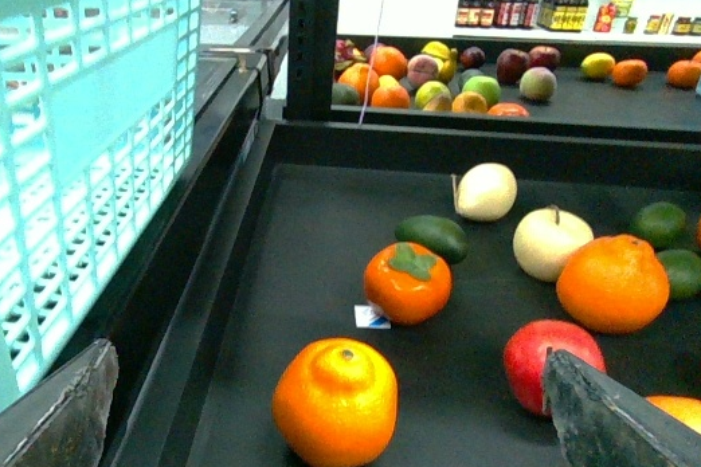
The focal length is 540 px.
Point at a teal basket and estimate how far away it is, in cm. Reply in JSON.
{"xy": [15, 165], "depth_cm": 21.3}
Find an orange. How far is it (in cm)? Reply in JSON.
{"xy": [337, 403], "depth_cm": 40.6}
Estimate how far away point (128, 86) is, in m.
0.328
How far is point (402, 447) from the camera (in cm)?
45.3
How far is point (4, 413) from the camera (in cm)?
7.6
